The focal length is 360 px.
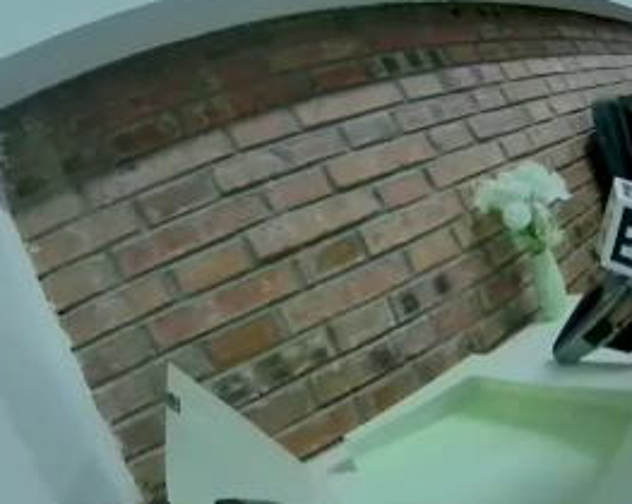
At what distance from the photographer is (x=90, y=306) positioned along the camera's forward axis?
41.7 centimetres

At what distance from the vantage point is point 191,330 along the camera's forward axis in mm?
466

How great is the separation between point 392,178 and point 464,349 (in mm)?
315

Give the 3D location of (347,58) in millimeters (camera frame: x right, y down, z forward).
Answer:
(72, -356, 683)

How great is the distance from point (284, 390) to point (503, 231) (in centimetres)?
52.9

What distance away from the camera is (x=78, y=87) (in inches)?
18.77

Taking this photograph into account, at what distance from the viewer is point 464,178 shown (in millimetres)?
728

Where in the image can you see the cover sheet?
[236, 442]

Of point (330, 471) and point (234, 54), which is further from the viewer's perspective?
point (234, 54)

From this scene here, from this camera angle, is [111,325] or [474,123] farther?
[474,123]

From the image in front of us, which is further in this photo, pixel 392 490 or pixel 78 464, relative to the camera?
pixel 392 490

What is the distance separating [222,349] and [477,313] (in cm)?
46.1

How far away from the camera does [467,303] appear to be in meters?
0.667

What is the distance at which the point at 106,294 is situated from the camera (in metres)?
0.430

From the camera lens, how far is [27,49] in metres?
0.329

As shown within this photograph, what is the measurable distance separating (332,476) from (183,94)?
0.597 metres

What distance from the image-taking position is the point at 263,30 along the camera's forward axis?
2.056 feet

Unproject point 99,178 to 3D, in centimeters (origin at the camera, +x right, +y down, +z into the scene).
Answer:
(-29.8, -11.8, 46.2)
